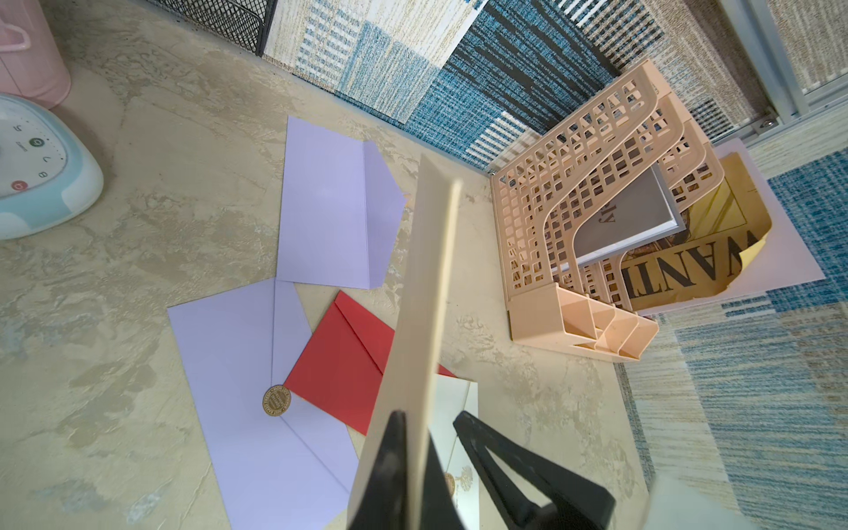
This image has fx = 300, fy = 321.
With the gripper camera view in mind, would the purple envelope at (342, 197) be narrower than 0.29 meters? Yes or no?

Yes

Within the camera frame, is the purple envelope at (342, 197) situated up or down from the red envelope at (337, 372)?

Up

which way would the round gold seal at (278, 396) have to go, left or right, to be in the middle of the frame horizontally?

Right

